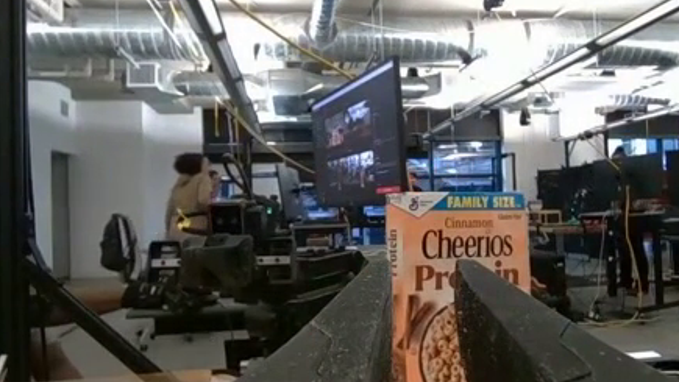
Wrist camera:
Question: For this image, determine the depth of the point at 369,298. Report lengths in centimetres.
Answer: It's 8.6 centimetres away.

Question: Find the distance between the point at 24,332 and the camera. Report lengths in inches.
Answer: It's 28.1 inches away.

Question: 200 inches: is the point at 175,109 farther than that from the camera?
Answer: yes

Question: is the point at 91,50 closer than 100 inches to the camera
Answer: no

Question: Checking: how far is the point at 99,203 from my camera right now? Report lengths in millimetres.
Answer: Roughly 5866 millimetres.

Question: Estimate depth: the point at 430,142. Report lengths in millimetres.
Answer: Looks like 5641 millimetres.

